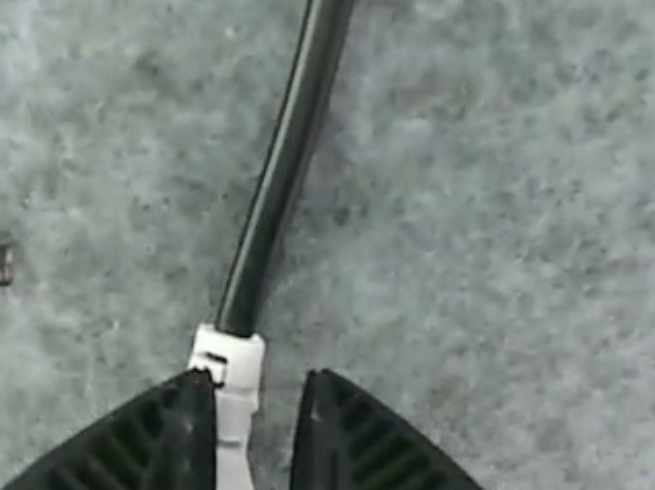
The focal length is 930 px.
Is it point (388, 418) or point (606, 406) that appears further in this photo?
point (606, 406)

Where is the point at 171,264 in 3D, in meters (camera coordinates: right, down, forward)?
(-0.021, 0.003, 0.123)

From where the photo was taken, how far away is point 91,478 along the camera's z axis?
0.337ft

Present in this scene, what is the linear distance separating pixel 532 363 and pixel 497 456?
15 millimetres

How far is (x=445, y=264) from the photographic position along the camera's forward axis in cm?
12.7

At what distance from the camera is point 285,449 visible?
130mm

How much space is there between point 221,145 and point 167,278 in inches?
0.77

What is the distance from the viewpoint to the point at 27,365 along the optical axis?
0.412ft

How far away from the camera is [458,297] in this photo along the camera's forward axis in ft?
0.421

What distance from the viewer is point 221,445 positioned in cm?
12.5

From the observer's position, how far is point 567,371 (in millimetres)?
133

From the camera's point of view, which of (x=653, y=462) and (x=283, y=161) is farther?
(x=653, y=462)

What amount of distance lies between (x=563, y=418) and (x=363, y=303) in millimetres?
34

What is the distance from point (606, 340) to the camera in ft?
0.432

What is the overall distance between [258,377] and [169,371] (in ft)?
0.041

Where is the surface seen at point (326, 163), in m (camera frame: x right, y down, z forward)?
(0.000, -0.011, 0.122)

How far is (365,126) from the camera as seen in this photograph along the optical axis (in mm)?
121

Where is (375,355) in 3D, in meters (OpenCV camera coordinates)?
(0.007, 0.015, 0.129)

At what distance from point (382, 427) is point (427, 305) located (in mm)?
22
